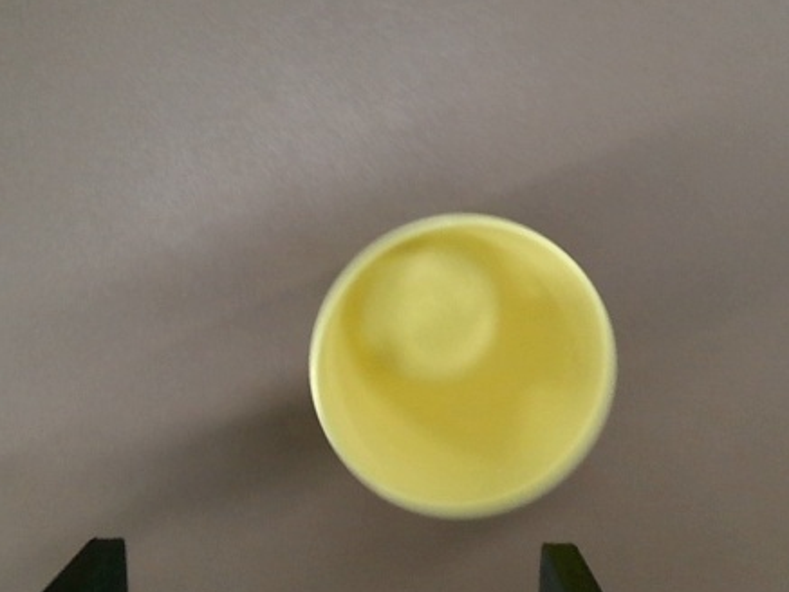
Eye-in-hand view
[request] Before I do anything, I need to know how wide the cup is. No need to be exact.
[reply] About 9 centimetres.
